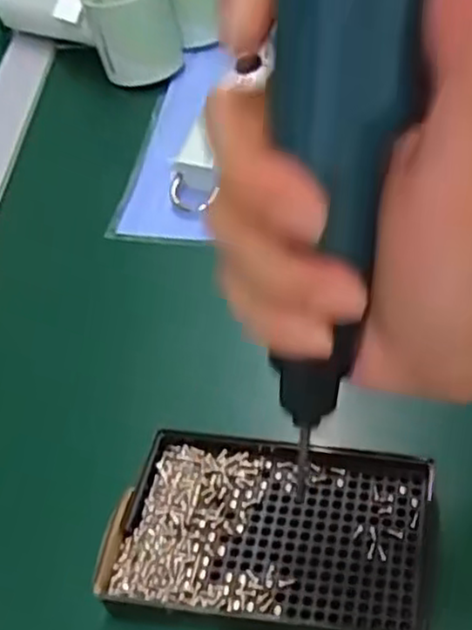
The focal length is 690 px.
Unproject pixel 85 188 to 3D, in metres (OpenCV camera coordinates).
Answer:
(-0.136, -0.111, 0.718)

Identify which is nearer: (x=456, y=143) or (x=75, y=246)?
(x=456, y=143)

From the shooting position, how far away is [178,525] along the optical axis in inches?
12.32

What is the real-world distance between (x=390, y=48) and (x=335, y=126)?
26 mm

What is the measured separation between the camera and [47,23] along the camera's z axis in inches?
25.15

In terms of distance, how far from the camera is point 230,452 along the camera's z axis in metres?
0.339

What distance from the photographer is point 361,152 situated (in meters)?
0.199

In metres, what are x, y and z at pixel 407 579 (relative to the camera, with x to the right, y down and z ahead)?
(0.074, 0.116, 0.281)

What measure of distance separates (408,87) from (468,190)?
0.105ft

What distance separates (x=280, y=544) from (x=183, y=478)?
59 millimetres

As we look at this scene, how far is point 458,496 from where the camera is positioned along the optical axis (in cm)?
34.0

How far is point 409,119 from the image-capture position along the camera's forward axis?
0.619ft

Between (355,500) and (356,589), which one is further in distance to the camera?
(355,500)

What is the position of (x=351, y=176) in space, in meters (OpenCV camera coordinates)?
(0.034, -0.038, 0.204)

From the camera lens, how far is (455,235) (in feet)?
0.659

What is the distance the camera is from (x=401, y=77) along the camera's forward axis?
182 mm

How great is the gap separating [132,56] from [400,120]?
455mm

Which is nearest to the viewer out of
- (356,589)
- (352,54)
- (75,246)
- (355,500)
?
(352,54)

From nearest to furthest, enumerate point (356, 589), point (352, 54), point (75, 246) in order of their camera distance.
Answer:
point (352, 54), point (356, 589), point (75, 246)

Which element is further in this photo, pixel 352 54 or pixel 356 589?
pixel 356 589

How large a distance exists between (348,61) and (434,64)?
0.021 m

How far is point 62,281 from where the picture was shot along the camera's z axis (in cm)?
73.5

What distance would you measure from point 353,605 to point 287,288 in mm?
152
